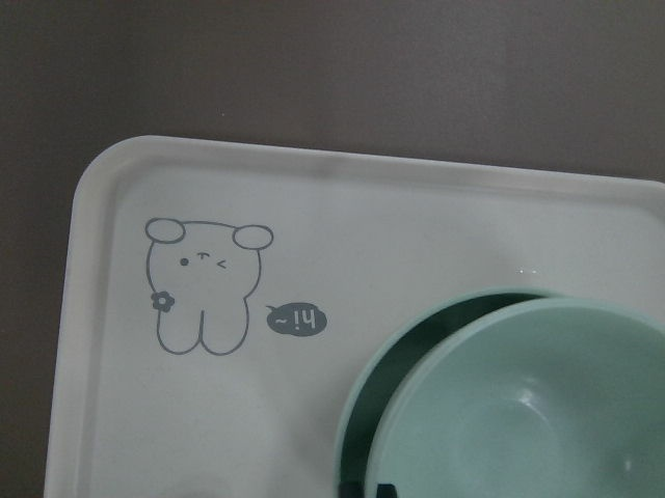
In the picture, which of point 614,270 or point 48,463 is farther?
point 614,270

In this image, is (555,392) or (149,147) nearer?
(555,392)

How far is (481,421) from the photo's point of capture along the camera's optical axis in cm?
20.5

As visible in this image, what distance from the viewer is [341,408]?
0.23 meters

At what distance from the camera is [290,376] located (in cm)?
22.8

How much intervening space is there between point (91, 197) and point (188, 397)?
103 millimetres

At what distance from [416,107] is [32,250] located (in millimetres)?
196

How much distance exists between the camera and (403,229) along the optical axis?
237 millimetres

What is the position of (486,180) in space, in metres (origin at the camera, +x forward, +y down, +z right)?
(0.240, -0.036, 0.076)

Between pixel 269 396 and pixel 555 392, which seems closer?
pixel 555 392

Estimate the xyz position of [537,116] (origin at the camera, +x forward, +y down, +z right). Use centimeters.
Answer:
(24.8, -6.9, 10.5)

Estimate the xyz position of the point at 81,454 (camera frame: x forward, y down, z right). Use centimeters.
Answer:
(21.7, 9.2, -11.4)

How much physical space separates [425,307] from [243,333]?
0.09 metres

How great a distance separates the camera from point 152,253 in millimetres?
227

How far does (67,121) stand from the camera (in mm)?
229

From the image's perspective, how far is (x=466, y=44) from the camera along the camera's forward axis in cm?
24.8

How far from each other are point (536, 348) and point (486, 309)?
38 millimetres

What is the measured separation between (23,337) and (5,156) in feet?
0.28

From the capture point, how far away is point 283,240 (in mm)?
232

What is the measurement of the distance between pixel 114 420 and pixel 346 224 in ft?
0.46

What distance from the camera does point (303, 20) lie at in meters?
0.24
